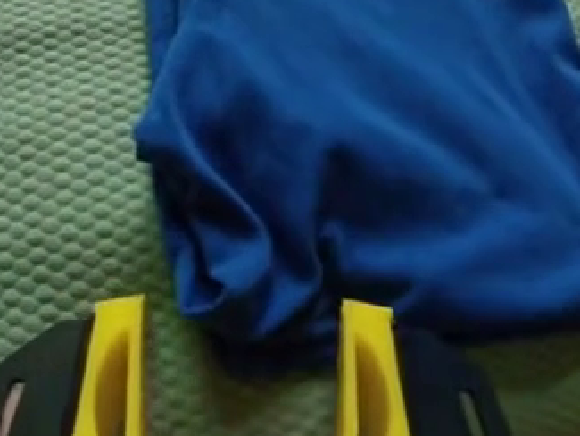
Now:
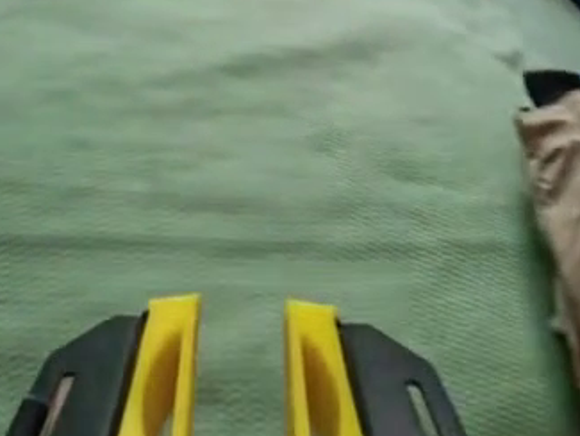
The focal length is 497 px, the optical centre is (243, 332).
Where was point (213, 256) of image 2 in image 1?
hidden
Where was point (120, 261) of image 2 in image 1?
[25, 66]
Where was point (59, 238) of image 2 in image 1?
out of view
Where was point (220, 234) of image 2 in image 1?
hidden
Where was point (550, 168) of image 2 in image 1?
out of view
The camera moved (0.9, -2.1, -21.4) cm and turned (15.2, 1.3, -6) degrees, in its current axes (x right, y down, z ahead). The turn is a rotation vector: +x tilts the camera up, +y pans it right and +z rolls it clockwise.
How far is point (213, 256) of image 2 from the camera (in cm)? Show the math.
In image 1: hidden, so can't triangulate
Depth ≈ 49.8 cm
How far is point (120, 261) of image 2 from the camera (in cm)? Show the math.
In image 1: (25, 66)
Lens distortion: too large to triangulate
Depth ≈ 47.4 cm
